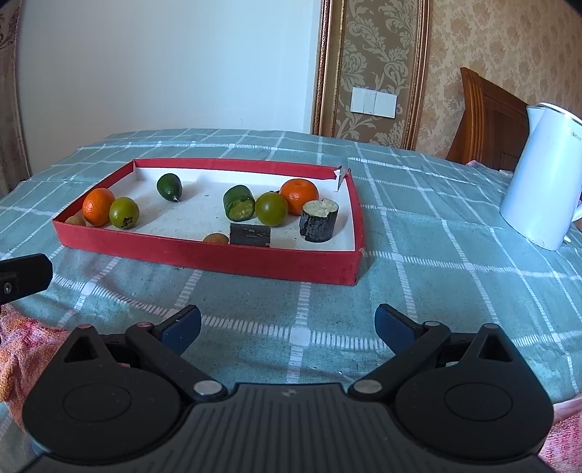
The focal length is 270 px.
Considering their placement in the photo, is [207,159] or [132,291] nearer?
[132,291]

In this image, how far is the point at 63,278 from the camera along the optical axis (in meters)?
0.191

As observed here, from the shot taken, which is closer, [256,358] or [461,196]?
[256,358]

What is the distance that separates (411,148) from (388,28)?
47.4 cm

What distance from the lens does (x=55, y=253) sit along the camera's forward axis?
21.7 cm

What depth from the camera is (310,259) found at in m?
0.202

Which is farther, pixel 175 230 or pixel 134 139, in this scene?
pixel 134 139

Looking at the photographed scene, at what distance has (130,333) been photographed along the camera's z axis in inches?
3.00

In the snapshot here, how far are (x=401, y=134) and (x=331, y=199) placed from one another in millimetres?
748

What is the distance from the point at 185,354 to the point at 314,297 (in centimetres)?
10.4

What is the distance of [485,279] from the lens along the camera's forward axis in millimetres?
233

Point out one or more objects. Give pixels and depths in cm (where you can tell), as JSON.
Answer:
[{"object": "pink cloth", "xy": [18, 349]}, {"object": "red tray", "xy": [204, 254], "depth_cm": 20.4}, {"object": "white kettle", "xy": [542, 174]}]

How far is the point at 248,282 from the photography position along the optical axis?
21.5cm

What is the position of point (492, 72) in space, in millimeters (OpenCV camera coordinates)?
(949, -790, 800)

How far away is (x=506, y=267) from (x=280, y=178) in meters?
0.318

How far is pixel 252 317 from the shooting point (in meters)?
0.185

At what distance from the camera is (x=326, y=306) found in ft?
0.652

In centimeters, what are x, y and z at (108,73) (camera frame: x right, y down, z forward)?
(-64.7, -60.9, 67.4)
